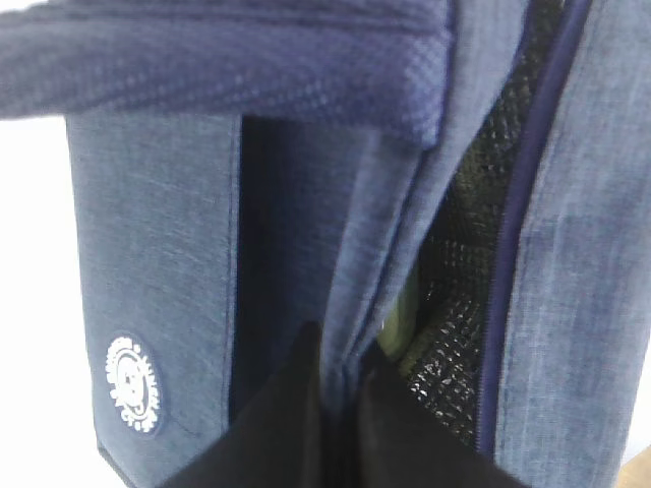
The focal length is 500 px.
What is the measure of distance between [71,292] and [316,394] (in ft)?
0.607

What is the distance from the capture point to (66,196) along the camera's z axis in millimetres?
224

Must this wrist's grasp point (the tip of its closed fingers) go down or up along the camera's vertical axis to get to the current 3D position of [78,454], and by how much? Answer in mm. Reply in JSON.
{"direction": "down", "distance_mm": 77}

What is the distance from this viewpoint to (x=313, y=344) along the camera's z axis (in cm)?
10.3

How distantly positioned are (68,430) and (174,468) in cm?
13.1

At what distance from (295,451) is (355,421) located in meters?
0.017

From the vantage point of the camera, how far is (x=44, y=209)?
8.66 inches

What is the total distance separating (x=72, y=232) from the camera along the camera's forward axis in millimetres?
227

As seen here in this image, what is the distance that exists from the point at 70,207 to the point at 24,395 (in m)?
0.090

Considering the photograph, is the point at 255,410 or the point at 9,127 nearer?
the point at 255,410

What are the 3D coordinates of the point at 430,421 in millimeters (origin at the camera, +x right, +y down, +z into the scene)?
(16, 30, 78)

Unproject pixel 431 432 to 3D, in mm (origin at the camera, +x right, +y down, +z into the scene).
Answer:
(16, 30, 74)

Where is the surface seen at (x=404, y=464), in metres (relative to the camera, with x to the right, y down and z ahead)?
(0.010, 0.031, 0.065)

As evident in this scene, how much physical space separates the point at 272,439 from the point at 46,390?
0.689 feet

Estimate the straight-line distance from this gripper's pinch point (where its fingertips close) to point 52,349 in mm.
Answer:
173

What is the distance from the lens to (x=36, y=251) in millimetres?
222

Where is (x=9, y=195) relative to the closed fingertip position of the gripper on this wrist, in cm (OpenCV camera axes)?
(-13.6, -4.9, 9.3)

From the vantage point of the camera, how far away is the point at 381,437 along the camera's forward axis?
0.073m

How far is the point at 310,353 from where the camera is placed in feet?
0.326

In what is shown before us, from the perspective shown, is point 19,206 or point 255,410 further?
point 19,206

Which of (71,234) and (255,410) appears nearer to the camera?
(255,410)

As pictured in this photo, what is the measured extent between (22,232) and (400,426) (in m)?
0.203

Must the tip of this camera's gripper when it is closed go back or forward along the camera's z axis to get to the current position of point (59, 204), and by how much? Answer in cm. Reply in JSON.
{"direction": "forward", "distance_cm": 10.3}

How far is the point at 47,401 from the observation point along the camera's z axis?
0.237m

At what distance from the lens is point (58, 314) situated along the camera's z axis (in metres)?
0.231
